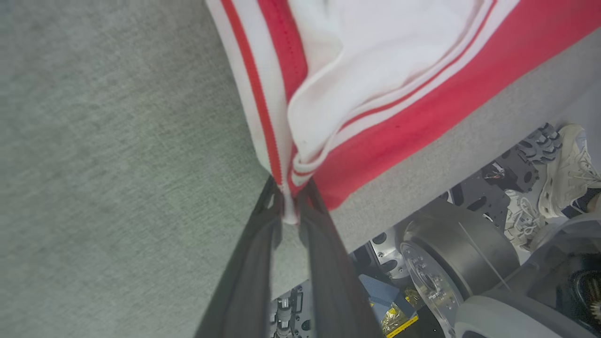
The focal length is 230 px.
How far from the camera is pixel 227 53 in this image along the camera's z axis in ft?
0.277

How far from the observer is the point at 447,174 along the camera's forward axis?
0.544 feet

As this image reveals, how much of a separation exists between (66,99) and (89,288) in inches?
3.49

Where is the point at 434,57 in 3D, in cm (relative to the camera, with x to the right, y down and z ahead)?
(6.2, -4.7, 10.4)

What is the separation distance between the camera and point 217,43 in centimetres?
8.4

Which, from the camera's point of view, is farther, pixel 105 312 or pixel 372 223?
pixel 372 223

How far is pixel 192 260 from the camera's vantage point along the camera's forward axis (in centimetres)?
11.3

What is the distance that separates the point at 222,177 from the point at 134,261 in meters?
0.059

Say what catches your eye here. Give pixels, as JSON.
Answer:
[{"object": "pale shoe", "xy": [568, 169]}]

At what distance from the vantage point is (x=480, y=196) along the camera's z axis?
1.703 feet

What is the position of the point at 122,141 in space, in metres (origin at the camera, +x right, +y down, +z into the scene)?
(-0.067, -0.007, 0.087)

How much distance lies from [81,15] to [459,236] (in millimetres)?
436

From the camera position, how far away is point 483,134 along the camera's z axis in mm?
158

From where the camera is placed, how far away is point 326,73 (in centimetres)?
8.7

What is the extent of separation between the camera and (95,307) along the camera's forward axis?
0.109 metres

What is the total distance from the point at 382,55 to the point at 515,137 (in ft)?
0.529

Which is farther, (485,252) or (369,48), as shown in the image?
(485,252)

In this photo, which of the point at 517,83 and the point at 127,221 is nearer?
the point at 127,221
